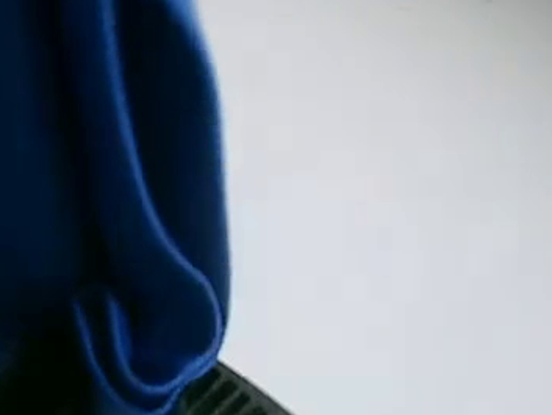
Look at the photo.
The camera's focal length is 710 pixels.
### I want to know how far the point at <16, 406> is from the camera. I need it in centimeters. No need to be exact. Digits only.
11

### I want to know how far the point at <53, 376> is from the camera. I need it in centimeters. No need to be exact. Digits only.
12

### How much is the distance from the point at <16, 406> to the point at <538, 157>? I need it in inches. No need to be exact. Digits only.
21

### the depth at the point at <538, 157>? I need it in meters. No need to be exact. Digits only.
0.58

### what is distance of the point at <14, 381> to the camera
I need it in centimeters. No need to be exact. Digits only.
11

